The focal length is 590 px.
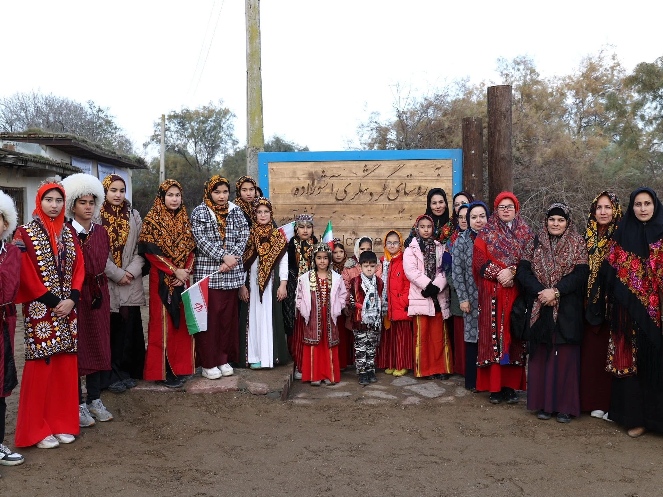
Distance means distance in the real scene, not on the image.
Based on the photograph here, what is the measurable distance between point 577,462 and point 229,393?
2.64 meters

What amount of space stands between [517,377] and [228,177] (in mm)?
19012

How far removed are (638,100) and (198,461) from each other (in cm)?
932

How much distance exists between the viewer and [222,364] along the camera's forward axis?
512 centimetres

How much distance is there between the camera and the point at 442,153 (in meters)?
6.25

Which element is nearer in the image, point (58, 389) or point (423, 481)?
point (423, 481)

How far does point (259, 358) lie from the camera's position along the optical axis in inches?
210

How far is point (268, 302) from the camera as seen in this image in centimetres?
535

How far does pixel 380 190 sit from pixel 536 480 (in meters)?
3.66

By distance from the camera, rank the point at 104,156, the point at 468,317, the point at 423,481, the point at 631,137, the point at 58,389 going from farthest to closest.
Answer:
1. the point at 104,156
2. the point at 631,137
3. the point at 468,317
4. the point at 58,389
5. the point at 423,481

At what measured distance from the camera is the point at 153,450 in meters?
3.85

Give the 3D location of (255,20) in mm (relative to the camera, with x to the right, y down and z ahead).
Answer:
(-1068, -3212, 8428)

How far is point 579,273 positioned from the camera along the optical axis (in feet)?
13.7

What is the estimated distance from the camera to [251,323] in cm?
532

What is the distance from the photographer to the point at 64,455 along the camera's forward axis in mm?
3751

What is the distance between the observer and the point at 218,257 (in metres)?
4.92

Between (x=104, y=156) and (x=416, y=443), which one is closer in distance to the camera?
(x=416, y=443)

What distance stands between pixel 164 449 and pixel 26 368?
1.00m

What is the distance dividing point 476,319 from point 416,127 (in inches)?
313

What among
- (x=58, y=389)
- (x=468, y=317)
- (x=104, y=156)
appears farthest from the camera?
(x=104, y=156)

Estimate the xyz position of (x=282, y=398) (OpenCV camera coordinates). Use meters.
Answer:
(-0.39, 1.21, 4.84)

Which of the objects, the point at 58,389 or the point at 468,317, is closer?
the point at 58,389

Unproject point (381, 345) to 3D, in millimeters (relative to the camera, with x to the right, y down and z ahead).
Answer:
(484, 930, 5678)
